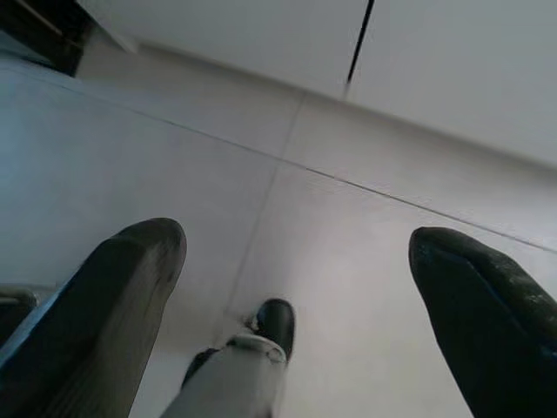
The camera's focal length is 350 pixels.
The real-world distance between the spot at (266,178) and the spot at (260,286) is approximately 0.194 m.
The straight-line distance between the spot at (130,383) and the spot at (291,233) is 0.568 m.
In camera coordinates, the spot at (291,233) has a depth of 0.638 m.
